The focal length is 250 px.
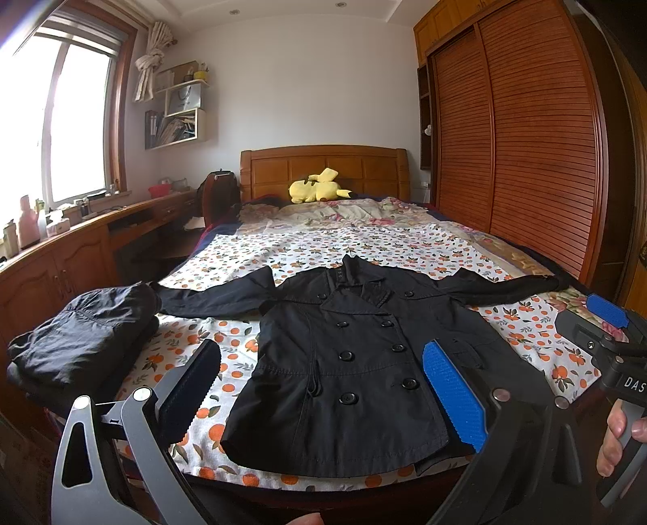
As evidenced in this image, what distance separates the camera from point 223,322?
54.1 centimetres

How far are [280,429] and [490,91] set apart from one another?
5.408 feet

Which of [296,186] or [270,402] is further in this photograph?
[296,186]

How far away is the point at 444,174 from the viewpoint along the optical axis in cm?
162.7

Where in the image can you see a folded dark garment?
(81, 339)

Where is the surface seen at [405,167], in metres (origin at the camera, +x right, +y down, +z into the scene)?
(0.769, -0.957, 2.050)

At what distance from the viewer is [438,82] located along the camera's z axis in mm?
1357

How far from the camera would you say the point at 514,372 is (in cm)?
29.6

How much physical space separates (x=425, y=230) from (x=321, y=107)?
1528 millimetres

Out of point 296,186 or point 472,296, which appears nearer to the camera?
point 472,296

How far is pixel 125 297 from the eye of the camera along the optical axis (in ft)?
1.366

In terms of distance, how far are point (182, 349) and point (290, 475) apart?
0.336 m

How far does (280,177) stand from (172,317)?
1.720 m

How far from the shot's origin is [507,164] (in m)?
0.917

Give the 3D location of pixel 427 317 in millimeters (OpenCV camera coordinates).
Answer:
(232, 101, 509)

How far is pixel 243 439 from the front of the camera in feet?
0.776

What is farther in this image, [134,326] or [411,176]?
[411,176]

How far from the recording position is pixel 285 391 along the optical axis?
1.136 feet
